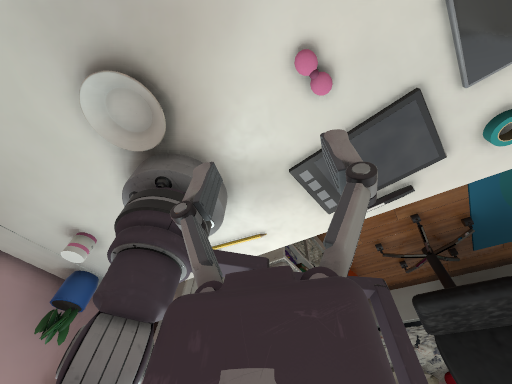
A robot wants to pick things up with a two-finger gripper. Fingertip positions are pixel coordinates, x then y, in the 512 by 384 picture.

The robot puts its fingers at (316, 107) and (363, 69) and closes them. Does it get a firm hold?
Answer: No

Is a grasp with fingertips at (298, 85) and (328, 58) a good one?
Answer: Yes

